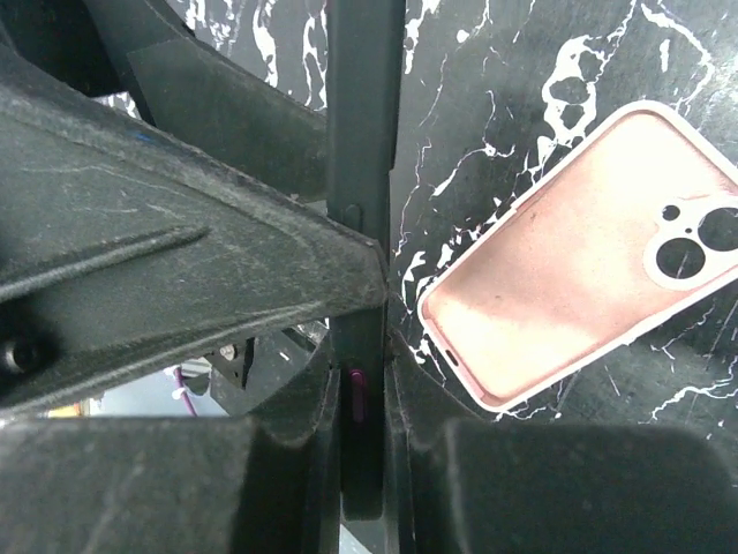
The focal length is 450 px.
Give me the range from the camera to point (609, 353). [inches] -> Maybe 8 in.
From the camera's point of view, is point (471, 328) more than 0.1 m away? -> Yes.
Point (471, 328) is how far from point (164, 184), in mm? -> About 195 mm apart.
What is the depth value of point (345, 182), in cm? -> It's roughly 8 cm from the lens.
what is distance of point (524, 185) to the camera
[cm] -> I'd estimate 22 cm.
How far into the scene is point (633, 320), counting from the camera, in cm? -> Maybe 19 cm.
